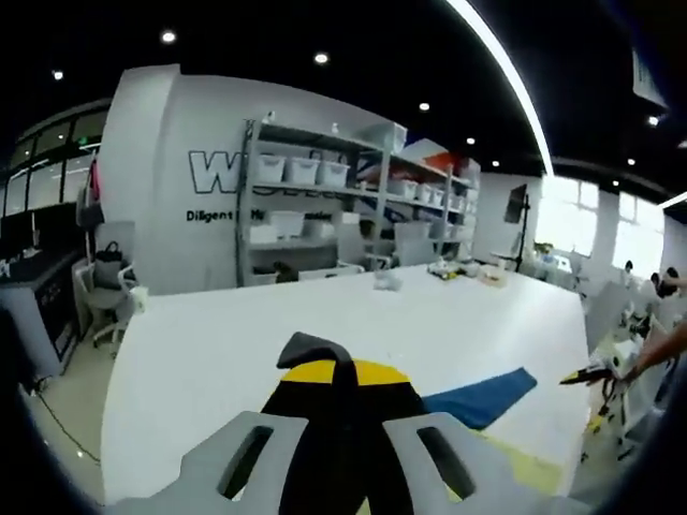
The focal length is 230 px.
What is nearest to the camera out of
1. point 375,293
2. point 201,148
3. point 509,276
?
point 375,293

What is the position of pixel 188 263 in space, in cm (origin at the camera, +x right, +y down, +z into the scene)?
(-170.5, 6.9, 200.6)

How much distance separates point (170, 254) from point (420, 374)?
8.104 ft

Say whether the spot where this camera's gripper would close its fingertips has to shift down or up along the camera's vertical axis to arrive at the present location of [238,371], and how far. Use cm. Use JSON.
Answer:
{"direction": "down", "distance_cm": 20.4}

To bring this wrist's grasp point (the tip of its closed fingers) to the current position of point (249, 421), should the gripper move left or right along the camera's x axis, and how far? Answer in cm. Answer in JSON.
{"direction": "left", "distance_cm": 2.9}

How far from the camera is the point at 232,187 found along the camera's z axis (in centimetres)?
215.1

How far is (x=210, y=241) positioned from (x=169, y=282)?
0.674 metres

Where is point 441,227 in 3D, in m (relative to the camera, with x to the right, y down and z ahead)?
(1.552, -0.481, 3.547)

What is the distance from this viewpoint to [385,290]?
1.024 meters

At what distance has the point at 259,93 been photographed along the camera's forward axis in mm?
1990

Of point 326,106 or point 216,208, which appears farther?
point 326,106

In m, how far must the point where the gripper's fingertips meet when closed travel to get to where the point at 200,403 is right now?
0.401

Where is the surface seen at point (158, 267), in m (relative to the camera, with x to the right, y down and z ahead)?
(-1.979, 0.112, 1.769)

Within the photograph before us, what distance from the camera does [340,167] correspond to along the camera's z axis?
2.210 metres

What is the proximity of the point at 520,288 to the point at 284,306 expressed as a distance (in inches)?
55.83

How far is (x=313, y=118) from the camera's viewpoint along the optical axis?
250.5 cm

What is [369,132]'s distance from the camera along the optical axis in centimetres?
282.8

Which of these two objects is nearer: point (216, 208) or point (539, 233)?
point (216, 208)

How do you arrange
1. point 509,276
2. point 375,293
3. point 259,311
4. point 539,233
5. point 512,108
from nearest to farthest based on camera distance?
point 259,311, point 375,293, point 509,276, point 512,108, point 539,233

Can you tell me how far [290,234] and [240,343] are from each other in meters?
1.873

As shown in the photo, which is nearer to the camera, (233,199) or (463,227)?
(233,199)

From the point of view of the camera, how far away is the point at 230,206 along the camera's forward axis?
7.162 ft

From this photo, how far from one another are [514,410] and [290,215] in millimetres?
2291

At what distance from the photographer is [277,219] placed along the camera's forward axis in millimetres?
2167

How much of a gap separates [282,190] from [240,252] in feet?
2.820

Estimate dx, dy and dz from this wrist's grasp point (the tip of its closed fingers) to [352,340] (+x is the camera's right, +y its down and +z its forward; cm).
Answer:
(1.5, 18.3, 48.5)

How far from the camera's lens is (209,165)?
1.936 m
